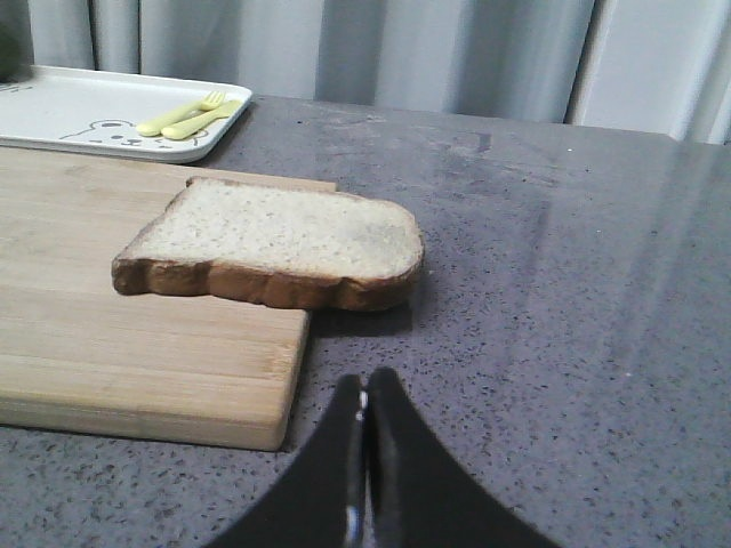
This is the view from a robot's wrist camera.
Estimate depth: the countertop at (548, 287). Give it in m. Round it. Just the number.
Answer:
0.33
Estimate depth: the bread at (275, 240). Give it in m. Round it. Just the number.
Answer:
0.28
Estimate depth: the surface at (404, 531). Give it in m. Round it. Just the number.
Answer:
0.06
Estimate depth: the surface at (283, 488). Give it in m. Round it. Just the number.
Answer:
0.07
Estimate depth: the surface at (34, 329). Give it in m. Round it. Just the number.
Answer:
0.23
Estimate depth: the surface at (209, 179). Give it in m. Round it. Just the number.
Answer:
0.34
